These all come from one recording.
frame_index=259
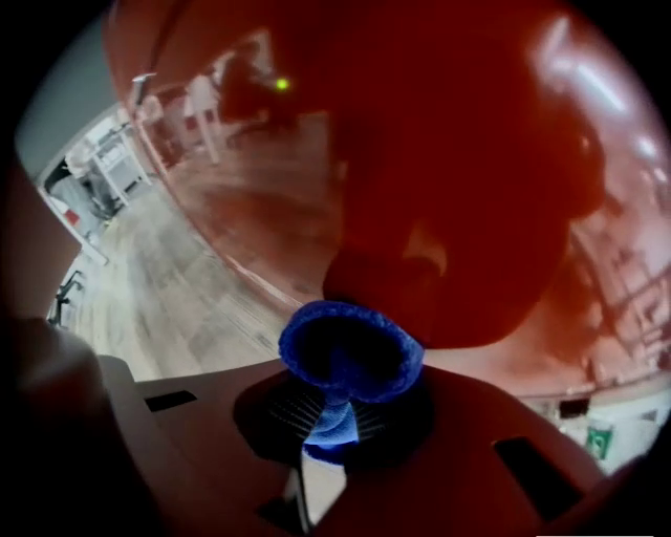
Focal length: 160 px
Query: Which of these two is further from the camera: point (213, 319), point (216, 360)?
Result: point (213, 319)
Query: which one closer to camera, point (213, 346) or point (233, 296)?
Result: point (213, 346)
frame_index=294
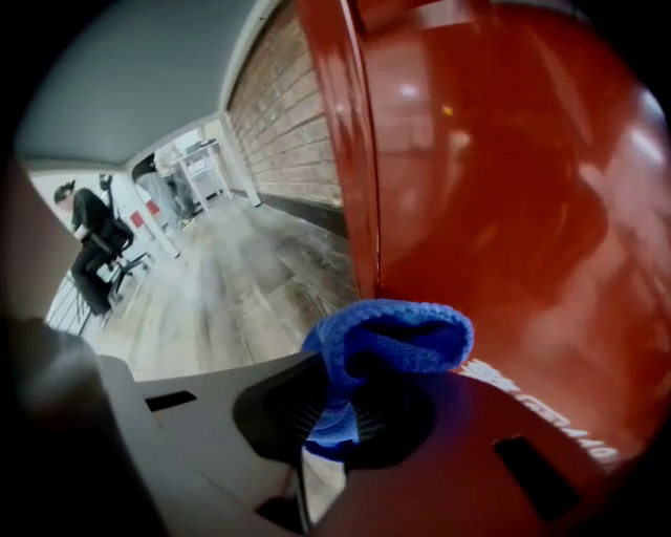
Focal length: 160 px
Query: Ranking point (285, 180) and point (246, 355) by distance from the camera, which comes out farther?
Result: point (285, 180)
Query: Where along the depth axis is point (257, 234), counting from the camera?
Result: 68.6 cm
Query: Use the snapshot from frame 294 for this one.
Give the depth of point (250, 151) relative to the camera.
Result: 72.9 cm
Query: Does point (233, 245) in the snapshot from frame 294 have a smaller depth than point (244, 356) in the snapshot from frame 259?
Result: no
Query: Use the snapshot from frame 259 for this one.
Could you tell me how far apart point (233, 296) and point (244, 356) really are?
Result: 13.6 cm
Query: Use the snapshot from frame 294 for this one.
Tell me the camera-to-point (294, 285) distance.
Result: 40.4 cm
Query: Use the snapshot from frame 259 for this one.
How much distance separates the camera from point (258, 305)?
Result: 30.7 cm
